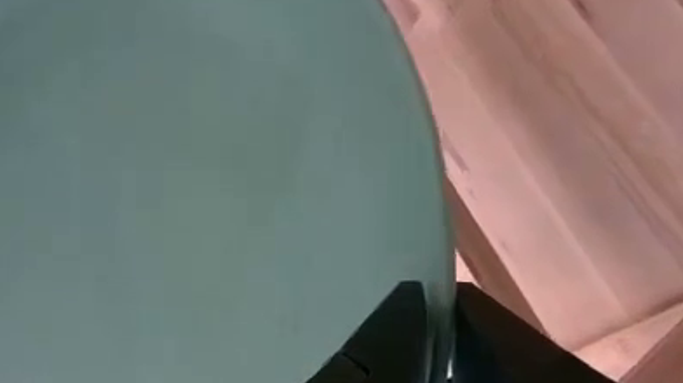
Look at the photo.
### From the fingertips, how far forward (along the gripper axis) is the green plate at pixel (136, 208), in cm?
approximately 4.7 cm

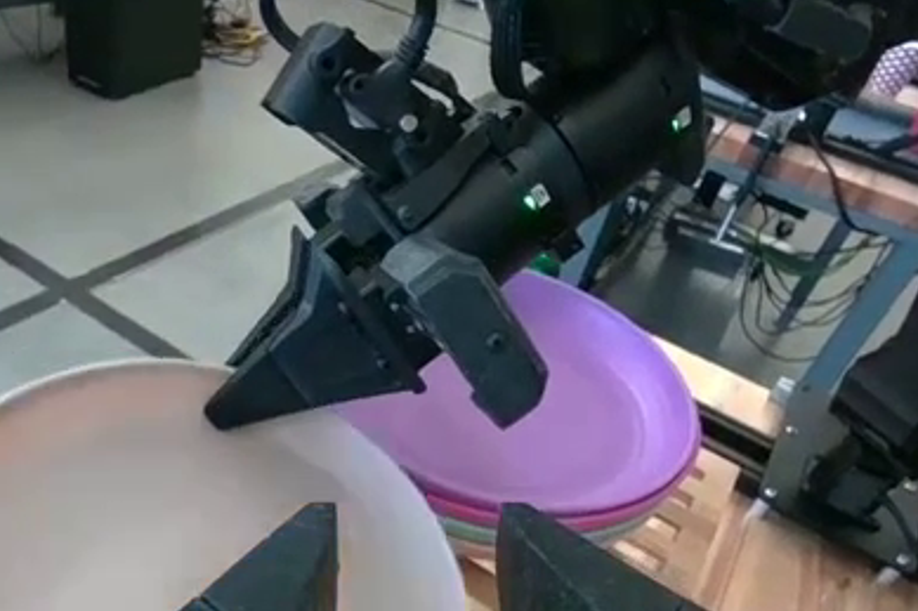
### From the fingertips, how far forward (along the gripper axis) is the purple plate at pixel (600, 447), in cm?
approximately 24.0 cm

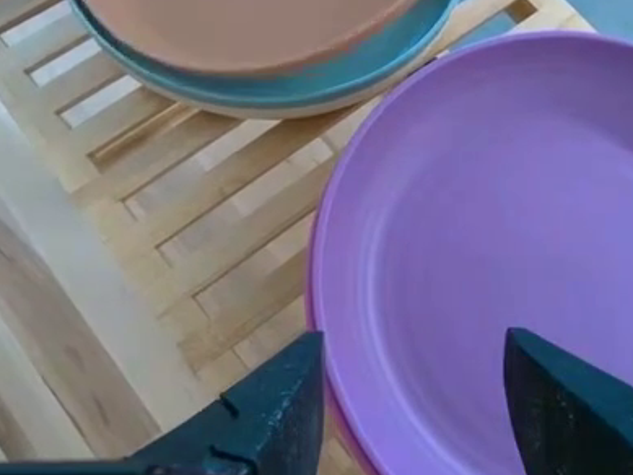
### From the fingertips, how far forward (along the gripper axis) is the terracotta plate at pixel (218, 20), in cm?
approximately 16.6 cm

